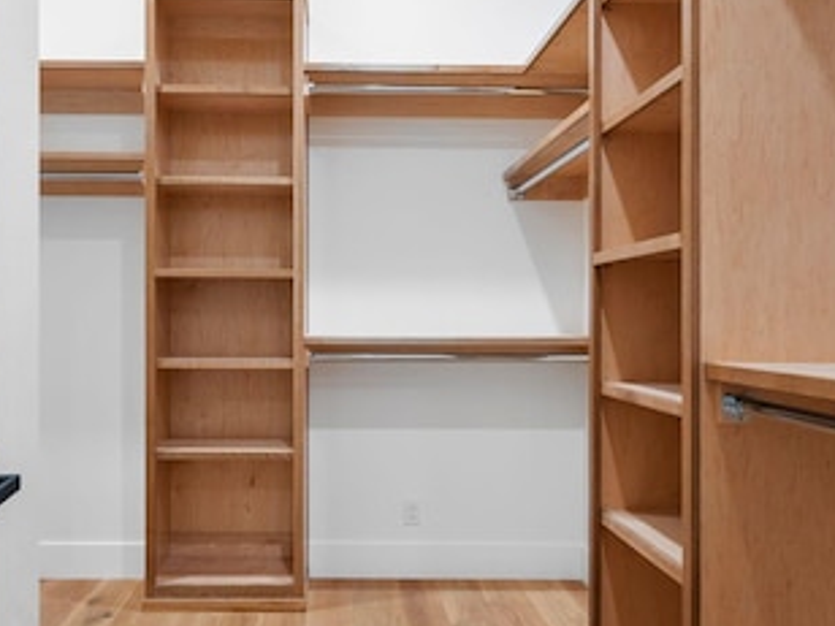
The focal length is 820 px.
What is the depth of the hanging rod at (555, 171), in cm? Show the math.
Edges: (511, 199), (590, 144)
True size ≈ 33.6 cm
Apparent size = sqrt((590 - 511)^2 + (199 - 144)^2) = 96 px
Distance = focal length * true size / apparent size = 820 * 33.6 / 96 = 287.0 cm
